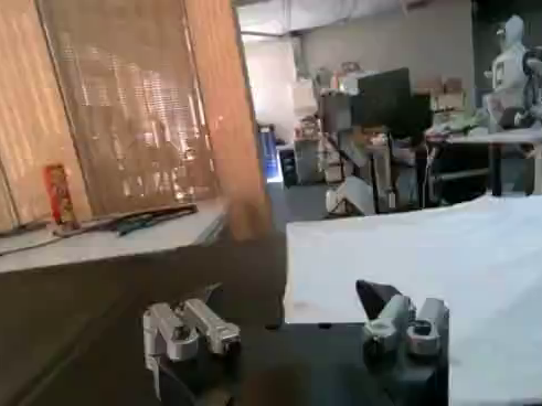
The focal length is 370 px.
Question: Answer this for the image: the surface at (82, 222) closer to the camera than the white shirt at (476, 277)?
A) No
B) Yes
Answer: A

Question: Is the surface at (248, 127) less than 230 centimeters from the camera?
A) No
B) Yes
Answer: B

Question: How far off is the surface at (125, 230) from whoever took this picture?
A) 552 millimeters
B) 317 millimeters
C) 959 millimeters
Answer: C

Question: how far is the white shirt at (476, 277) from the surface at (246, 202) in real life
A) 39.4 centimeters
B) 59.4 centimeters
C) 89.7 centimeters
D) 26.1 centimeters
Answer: C

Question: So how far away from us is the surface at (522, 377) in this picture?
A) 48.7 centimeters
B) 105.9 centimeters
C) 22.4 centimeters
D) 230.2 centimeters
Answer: C

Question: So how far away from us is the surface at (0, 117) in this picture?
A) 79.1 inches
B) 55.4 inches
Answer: B

